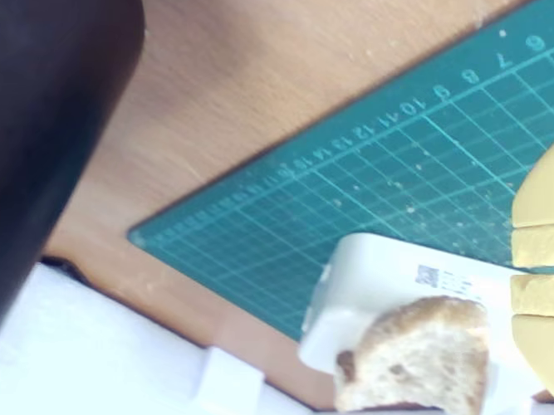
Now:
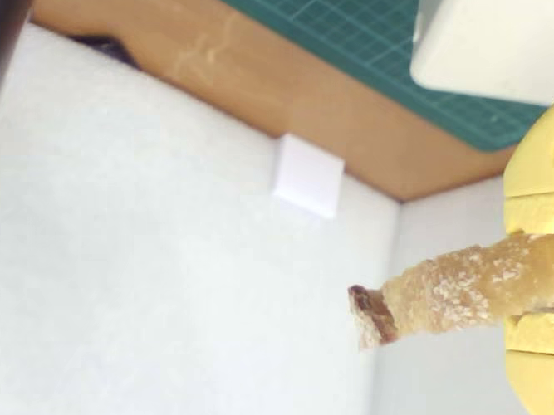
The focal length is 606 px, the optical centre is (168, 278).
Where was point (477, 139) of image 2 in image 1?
hidden
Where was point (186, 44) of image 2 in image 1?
[129, 276]
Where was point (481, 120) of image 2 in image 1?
hidden
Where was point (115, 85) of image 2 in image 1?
[63, 303]
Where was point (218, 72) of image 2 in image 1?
[156, 297]
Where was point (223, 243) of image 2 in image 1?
out of view
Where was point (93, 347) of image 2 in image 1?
out of view
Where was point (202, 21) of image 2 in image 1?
[142, 265]
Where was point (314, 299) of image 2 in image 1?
out of view
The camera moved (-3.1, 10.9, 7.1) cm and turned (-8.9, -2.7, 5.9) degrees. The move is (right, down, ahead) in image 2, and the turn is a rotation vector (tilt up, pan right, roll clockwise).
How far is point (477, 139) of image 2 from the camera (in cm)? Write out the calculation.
Same point in image 1: hidden, so can't triangulate
Estimated depth ≈ 55.2 cm
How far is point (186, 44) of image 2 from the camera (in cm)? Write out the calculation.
Same point in image 1: (129, 276)
Lens distortion: small
Without the rotation = (129, 276) rotated by (8.9, 2.7, -5.9) degrees = (152, 184)
Shift in y = 184 - 44 = 140 px
Pixels from centre = 184 - 278 = -94 px
Depth = (focal length * move down - pixels from centre * move ahead) / shift = (606 * 10.9 - (-94) * 7.1) / 140 = (6605.4 - (-667.4)) / 140 = 7272.8 / 140 = 51.9 cm
